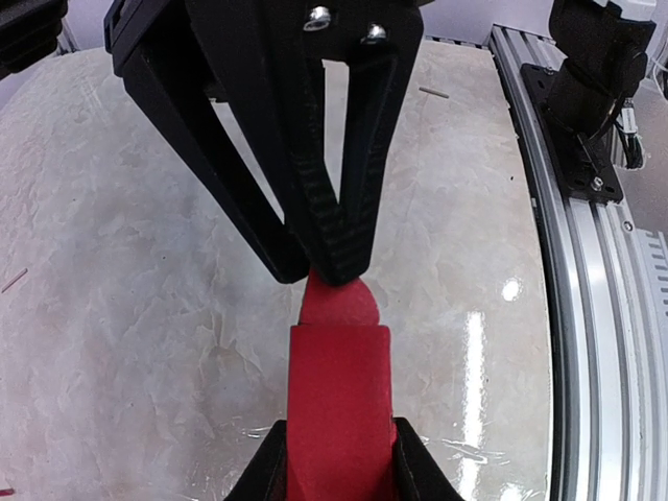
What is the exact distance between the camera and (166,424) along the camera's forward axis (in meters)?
0.189

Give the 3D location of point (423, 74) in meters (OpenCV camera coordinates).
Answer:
(0.093, -0.187, 0.352)

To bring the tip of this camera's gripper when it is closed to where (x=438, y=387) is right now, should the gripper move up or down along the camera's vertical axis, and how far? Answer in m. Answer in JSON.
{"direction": "down", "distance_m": 0.030}

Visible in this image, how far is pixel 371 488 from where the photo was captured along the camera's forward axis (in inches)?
2.75

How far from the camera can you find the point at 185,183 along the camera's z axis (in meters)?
0.280

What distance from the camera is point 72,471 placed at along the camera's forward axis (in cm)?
16.8

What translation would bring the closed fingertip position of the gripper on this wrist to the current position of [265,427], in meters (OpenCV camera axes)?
(-0.041, 0.049, 0.097)

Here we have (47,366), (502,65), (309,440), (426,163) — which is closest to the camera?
(309,440)

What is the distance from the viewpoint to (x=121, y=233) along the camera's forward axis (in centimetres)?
25.7

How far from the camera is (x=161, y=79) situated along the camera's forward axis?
77 mm

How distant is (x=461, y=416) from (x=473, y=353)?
0.041 m

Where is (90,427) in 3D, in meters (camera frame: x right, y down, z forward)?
(-0.159, 0.115, 0.184)

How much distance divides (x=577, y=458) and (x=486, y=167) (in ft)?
0.766

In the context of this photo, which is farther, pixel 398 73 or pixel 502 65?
pixel 502 65

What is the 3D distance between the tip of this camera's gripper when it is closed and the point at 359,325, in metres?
0.033

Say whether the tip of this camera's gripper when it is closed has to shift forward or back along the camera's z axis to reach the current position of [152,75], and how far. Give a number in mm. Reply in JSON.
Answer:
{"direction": "back", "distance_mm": 18}

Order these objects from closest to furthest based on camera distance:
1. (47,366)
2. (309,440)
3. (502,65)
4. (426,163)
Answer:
1. (309,440)
2. (47,366)
3. (426,163)
4. (502,65)

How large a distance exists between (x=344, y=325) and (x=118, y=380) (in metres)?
0.194

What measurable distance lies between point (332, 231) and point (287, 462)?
0.055 m

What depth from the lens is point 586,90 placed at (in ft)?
0.821

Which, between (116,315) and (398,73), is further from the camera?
(116,315)

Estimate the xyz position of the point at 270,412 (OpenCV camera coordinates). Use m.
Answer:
(-0.037, 0.092, 0.196)

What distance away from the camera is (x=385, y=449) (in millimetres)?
74

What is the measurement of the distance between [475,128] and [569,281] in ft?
0.528

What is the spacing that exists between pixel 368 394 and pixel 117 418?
7.71 inches

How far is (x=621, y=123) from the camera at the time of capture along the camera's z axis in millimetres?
318

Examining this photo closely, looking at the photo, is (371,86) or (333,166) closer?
(371,86)
